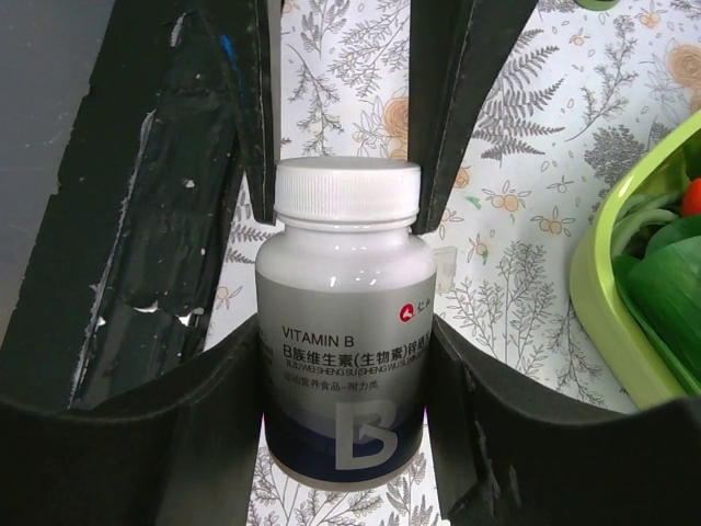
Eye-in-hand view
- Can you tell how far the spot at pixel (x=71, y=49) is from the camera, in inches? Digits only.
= 13.0
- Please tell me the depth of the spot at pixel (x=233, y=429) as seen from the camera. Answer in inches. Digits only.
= 3.8
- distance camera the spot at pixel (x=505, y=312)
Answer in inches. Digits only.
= 11.7
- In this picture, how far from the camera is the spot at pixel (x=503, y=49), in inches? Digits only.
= 3.5
